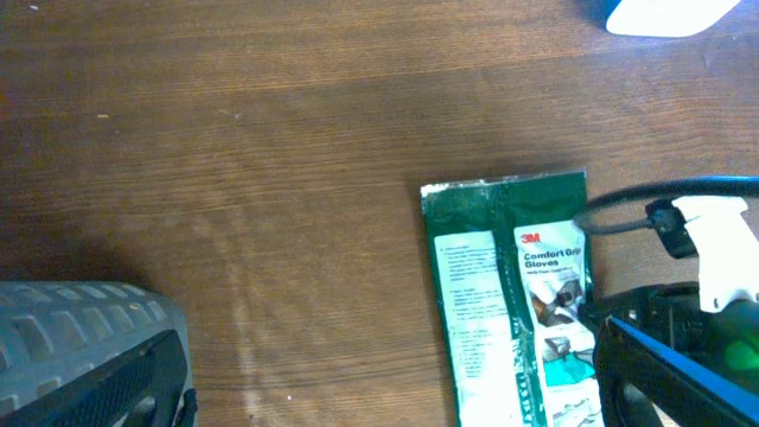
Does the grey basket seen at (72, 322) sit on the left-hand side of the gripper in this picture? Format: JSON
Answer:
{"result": true}
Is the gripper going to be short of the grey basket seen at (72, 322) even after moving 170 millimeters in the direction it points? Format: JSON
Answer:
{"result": false}
